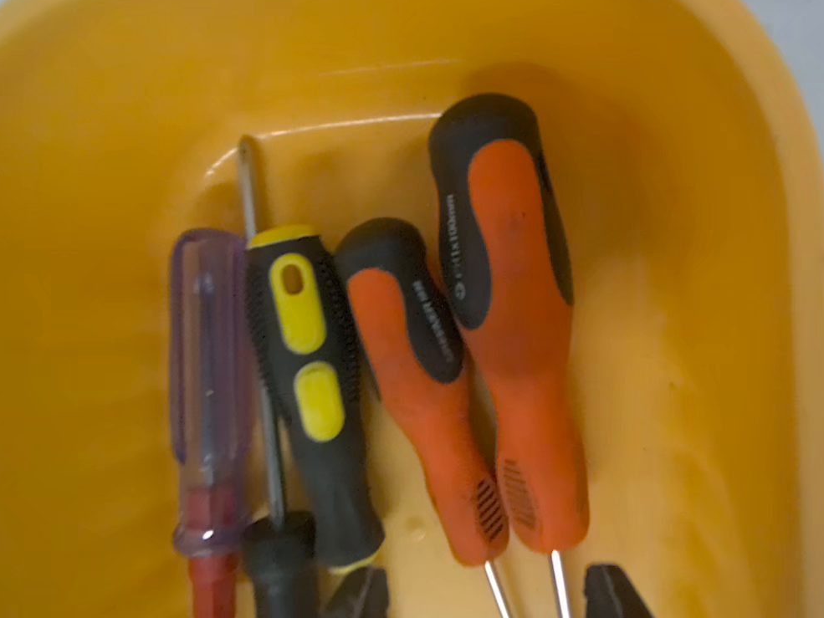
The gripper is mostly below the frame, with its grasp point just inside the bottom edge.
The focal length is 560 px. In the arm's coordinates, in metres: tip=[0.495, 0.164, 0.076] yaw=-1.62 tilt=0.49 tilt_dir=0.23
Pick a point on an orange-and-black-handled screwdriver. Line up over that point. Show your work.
Orange-and-black-handled screwdriver: pixel (414, 348)
Where the gripper would land: (510, 503)
Gap right in the image ≈ -0.022 m
Gap up in the image ≈ 0.035 m
Image right, in the arm's axes = (cos(yaw), sin(yaw)) = (cos(-1.62), sin(-1.62)) = (-0.049, -0.999)
Image up, in the arm's axes = (-sin(yaw), cos(yaw)) = (0.999, -0.049)
Move = gap right * image right + gap up * image up = -0.022 * (-0.049, -0.999) + 0.035 * (0.999, -0.049) = (0.036, 0.020) m
Goal = tip + move = (0.495, 0.164) + (0.036, 0.020) = (0.531, 0.184) m
Length of the move = sqrt(0.036^2 + 0.020^2) = 0.041 m
Already lined up (within 0.02 m)? 0.041 >= 0.02, so no
